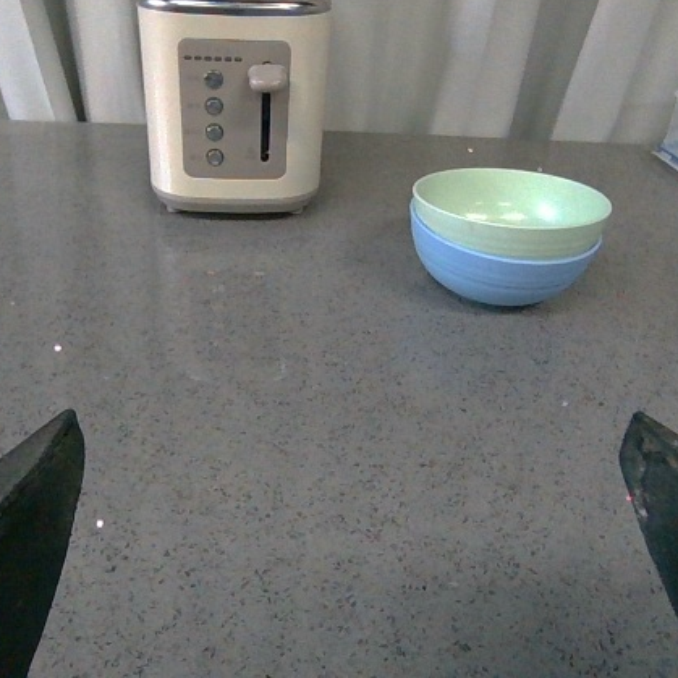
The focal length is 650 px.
Q1. What is the projected distance from the fingertips to the blue bowl at x=492, y=280 along the approach direction (cm)? Number only.
A1. 30.0

Q2. Please report the left/right offset of the blue bowl at x=492, y=280 from the gripper. In cm, please. Number only. Count left as positive.
A2. -12.9

Q3. How much does the wrist need to advance for the fingertips to be even with the toaster at x=233, y=34 (cm)? Number only.
A3. 43.9

